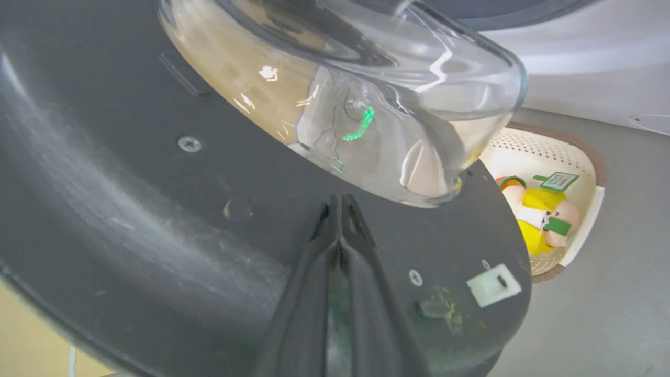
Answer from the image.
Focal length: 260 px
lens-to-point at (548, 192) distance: 41.3 centimetres
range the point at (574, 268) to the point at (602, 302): 6.2 centimetres
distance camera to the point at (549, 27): 24.9 centimetres
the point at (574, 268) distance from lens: 43.9 centimetres
